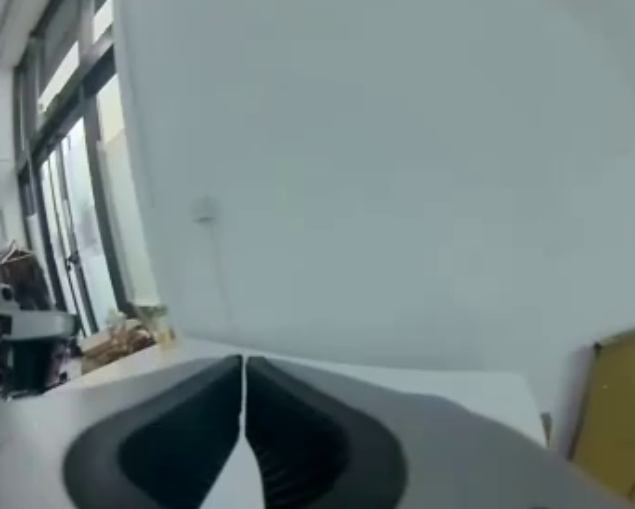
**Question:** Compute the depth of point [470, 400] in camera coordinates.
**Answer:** 19.4 in

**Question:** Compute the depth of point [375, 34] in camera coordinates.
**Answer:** 23.7 in

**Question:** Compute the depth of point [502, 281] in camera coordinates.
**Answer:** 25.6 in

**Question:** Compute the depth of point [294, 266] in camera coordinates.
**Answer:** 33.1 in

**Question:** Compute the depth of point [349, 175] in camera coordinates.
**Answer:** 28.4 in

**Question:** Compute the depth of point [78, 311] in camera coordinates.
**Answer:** 82.7 in

